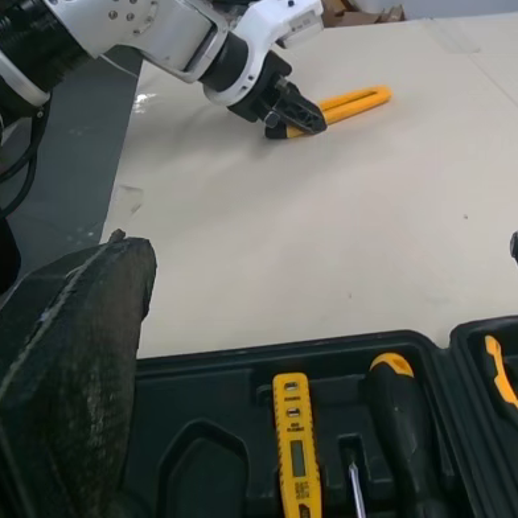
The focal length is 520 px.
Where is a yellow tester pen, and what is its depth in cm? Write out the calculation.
Pixel: (291, 389)
Opposite edges: (277, 448), (314, 444)
Apparent span = sqrt((314 - 277)**2 + (448 - 444)**2) = 37 px
True span ~ 1.7 cm
Distance from the camera = focal length * true span / apparent span = 520 * 1.7 / 37 = 23.9 cm
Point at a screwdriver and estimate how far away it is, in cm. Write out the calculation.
Pixel: (397, 399)
Opposite edges: (380, 444), (430, 432)
Apparent span = sqrt((430 - 380)**2 + (444 - 432)**2) = 51 px
True span ~ 2.4 cm
Distance from the camera = focal length * true span / apparent span = 520 * 2.4 / 51 = 24.5 cm
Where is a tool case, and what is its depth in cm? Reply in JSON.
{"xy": [82, 432], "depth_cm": 6.5}
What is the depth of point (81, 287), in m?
0.070
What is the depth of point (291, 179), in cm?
43.2
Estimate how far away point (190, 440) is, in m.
0.251
